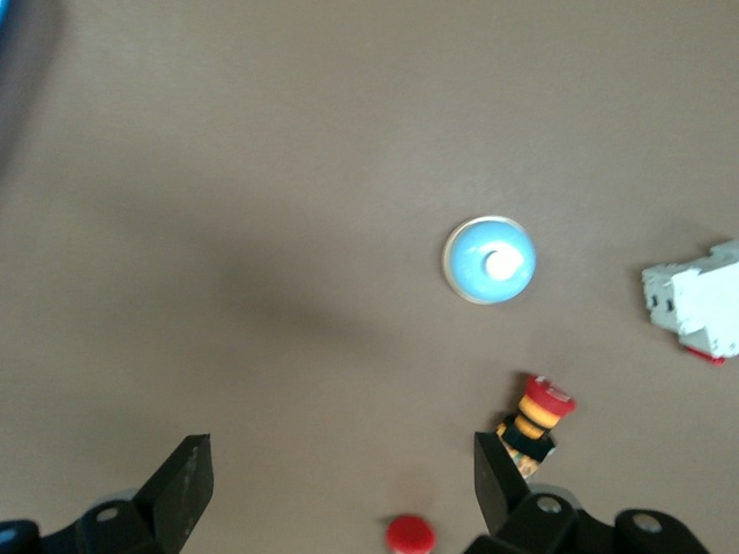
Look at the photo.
### From the camera, how far is the red push button at 410,533 in millimeters?
In this image, the depth of the red push button at 410,533 is roughly 342 millimeters.

### From the viewpoint of this shot, is the spot at pixel 701,95 under 200 millimeters away? Yes or no?
no

### What's the camera's distance to the white breaker at 695,302 in millimeters?
The z-distance from the camera to the white breaker at 695,302 is 299 millimeters.

### 200 millimeters — is the spot at pixel 104,396 closer than that to the camera? Yes or no?
no

### How far is the spot at pixel 628,142 from the red push button at 410,533 in millimeters?
The estimated distance from the red push button at 410,533 to the spot at pixel 628,142 is 334 millimeters.

### Tell me if the spot at pixel 628,142 is nearer to the camera than 500 millimeters. Yes or no?
yes

### Need depth of the spot at pixel 274,458 from the camera. Answer in millimeters.
The depth of the spot at pixel 274,458 is 354 millimeters.

### Guess how far the spot at pixel 567,186 is from the lens. Answer in millimeters.
The range from the camera to the spot at pixel 567,186 is 323 millimeters.

